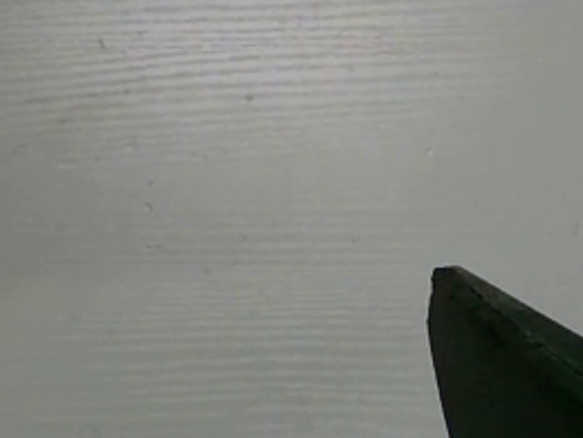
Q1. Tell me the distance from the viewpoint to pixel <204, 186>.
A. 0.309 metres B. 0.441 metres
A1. A.

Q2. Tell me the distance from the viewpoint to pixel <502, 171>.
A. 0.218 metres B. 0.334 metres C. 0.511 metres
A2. B.

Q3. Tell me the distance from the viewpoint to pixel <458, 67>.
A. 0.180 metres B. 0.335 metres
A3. B.

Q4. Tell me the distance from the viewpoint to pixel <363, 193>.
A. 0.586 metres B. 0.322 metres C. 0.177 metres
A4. B.

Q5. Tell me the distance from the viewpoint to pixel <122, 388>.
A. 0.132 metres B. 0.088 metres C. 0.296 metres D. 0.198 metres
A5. C.

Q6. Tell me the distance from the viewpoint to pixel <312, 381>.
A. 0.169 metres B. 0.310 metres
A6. B.

